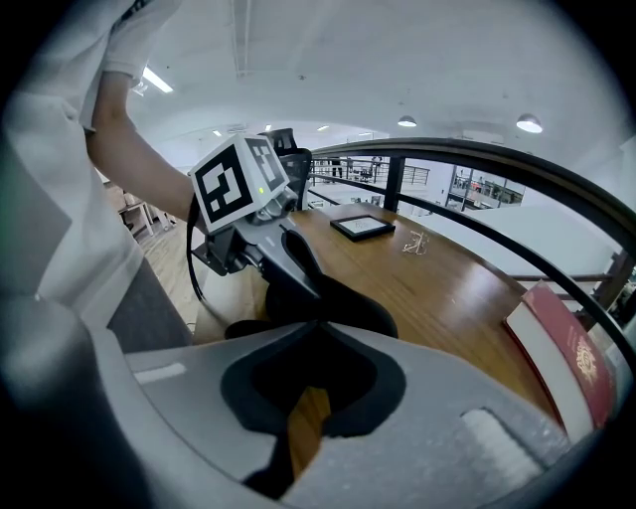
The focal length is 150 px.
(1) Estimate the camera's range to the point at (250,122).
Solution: Its depth is about 2962 mm.
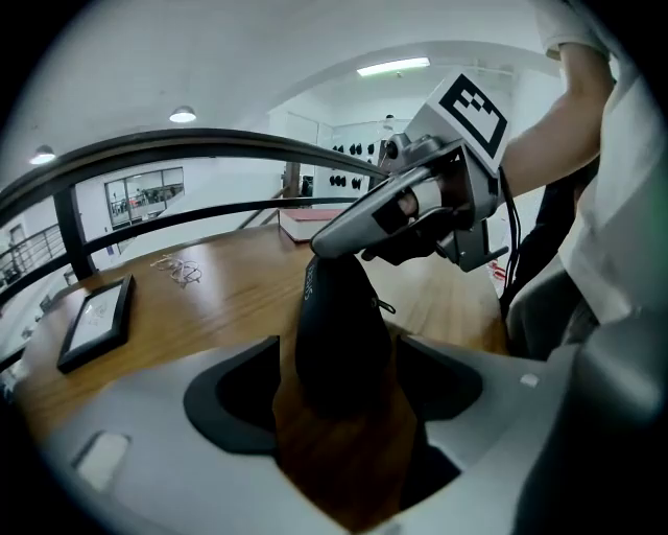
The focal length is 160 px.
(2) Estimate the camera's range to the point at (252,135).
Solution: Its depth is about 360 mm.
